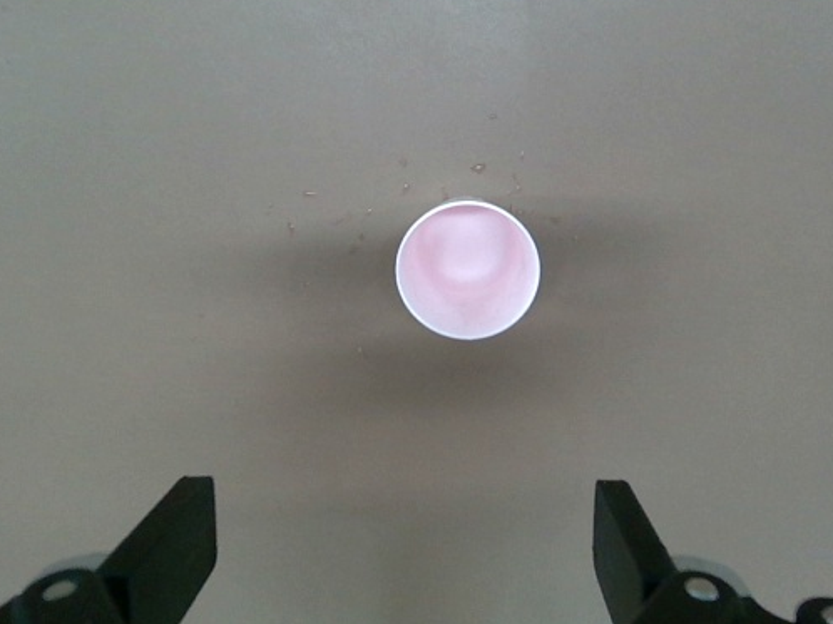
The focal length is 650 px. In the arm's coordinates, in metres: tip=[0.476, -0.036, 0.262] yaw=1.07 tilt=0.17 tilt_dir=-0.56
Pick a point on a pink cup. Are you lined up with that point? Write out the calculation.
Pink cup: at (470, 271)
Where the gripper would land: (435, 248)
Offset right in the picture ≈ 0.023 m
Offset up in the picture ≈ -0.018 m
Picture right, in the arm's axes = (cos(yaw), sin(yaw)) = (cos(1.07), sin(1.07)) = (0.480, 0.877)
Picture up, in the arm's axes = (-sin(yaw), cos(yaw)) = (-0.877, 0.480)
Move = offset right · picture right + offset up · picture up = 0.023 · (0.480, 0.877) + (-0.018) · (-0.877, 0.480) = (0.027, 0.012) m
New position = tip + move = (0.476, -0.036) + (0.027, 0.012) = (0.503, -0.024) m
Length of the move = √(0.027² + 0.012²) = 0.030 m
Lined up (within 0.02 m)? 0.030 ≥ 0.02, so no
